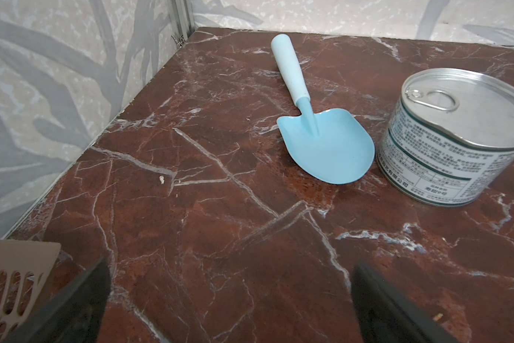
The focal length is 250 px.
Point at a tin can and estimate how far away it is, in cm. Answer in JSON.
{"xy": [464, 122], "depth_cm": 15.3}
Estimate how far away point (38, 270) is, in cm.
16.2
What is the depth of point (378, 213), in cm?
18.5
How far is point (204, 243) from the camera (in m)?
0.186
